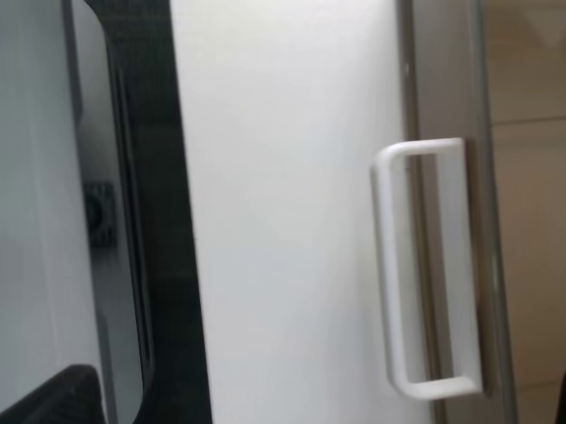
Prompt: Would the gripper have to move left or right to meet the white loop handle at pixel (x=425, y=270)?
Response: right

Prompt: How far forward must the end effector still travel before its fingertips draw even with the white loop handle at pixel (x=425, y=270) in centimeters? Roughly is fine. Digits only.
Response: 15

